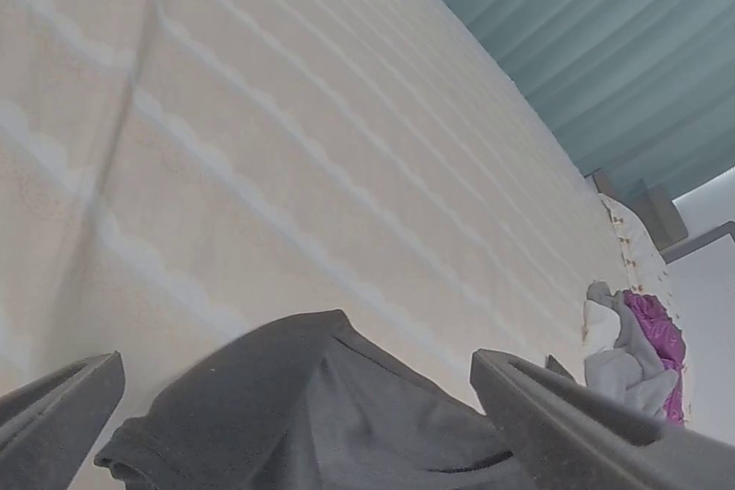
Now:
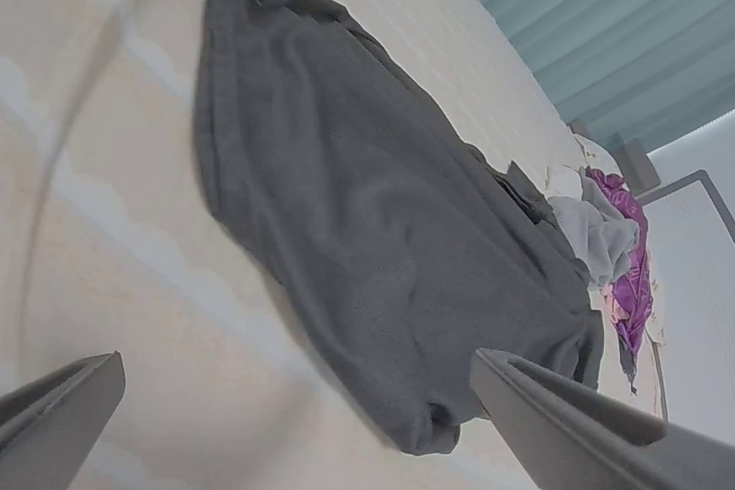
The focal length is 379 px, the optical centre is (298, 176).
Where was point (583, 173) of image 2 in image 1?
[620, 302]
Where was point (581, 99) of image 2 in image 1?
[606, 150]
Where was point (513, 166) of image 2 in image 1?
[550, 364]
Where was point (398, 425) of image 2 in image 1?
out of view
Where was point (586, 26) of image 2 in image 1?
[611, 75]
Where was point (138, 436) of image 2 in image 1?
out of view
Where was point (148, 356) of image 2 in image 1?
out of view
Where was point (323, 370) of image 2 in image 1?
out of view
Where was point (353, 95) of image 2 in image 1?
out of view
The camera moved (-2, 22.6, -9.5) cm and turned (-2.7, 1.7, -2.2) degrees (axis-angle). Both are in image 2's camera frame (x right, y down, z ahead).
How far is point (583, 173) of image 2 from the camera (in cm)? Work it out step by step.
In image 1: (620, 302)
Lens distortion: too large to triangulate
Depth ≈ 65.7 cm
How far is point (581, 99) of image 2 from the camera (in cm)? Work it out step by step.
In image 1: (606, 150)
Lens distortion: too large to triangulate
Depth ≈ 147.1 cm
